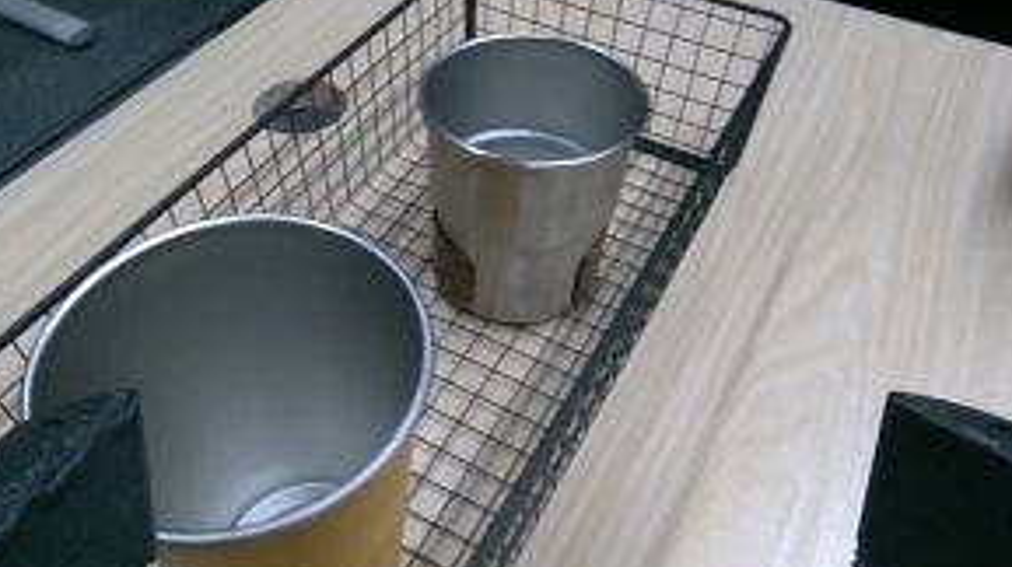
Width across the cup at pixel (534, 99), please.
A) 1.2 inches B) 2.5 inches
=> B)
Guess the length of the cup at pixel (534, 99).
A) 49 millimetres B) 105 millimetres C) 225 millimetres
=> B)
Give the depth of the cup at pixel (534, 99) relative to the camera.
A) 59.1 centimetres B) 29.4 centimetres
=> B)
